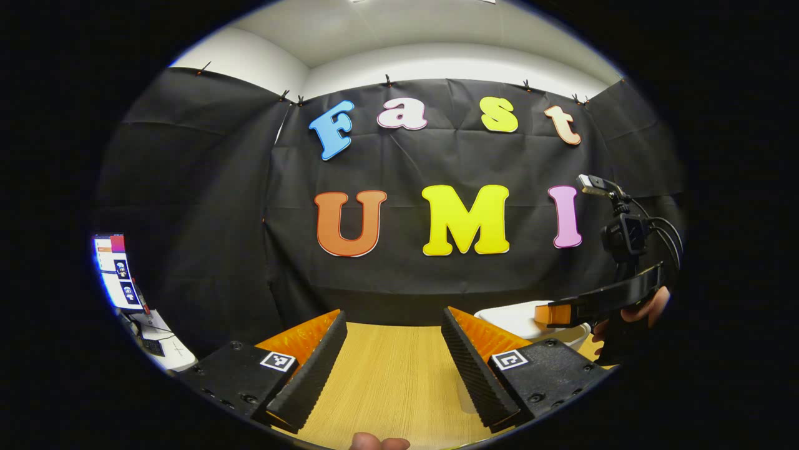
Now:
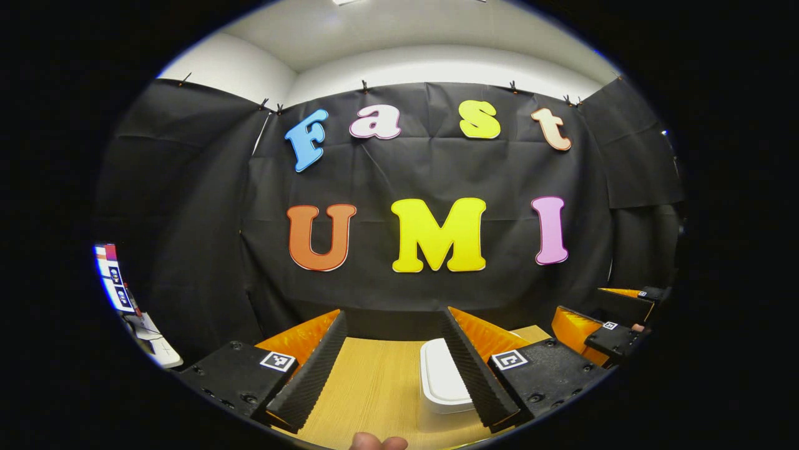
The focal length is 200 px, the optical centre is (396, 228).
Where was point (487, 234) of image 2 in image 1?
[510, 219]
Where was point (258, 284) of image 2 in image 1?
[283, 274]
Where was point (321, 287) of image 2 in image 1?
[350, 273]
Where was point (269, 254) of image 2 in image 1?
[296, 243]
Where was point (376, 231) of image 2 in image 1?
[406, 216]
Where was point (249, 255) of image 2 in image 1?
[272, 245]
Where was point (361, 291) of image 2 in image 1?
[393, 275]
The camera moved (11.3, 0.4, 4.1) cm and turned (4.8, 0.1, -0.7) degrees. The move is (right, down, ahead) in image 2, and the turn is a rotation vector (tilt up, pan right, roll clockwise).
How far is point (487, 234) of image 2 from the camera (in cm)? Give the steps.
Match in image 1: (510, 219)
Lens distortion: too large to triangulate
Depth ≈ 65.3 cm
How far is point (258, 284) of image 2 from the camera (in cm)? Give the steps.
Match in image 1: (283, 274)
Lens distortion: too large to triangulate
Depth ≈ 73.3 cm
